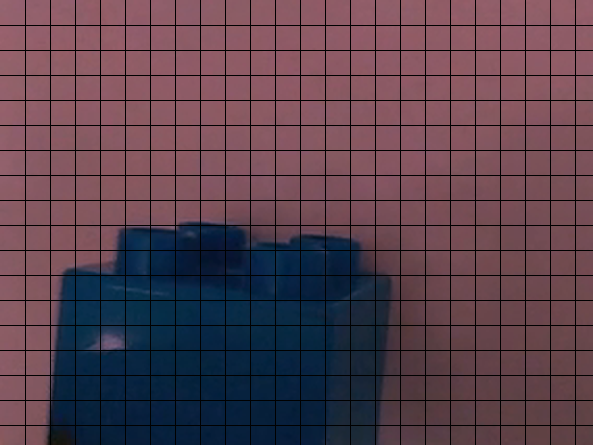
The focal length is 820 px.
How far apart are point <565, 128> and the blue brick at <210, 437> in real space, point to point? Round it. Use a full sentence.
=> The 3D distance between point <565, 128> and the blue brick at <210, 437> comes to 6 cm.
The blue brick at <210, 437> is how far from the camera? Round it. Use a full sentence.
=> The blue brick at <210, 437> is at a depth of 9 cm.
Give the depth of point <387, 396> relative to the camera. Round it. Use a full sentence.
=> Point <387, 396> has a depth from the camera of 11 cm.
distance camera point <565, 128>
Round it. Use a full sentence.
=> In this image, the depth of point <565, 128> is roughly 10 cm.
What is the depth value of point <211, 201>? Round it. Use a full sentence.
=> The depth of point <211, 201> is 12 cm.
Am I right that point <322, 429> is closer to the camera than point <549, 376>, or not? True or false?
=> true
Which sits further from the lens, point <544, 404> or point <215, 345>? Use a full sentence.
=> Comparing how far point <215, 345> and point <544, 404> are from the camera, the farther is point <544, 404>.
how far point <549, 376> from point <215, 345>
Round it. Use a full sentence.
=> The estimated distance from point <215, 345> to point <549, 376> is 5 cm.
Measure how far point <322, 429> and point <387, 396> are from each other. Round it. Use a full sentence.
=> The distance from point <322, 429> to point <387, 396> is 3 cm.
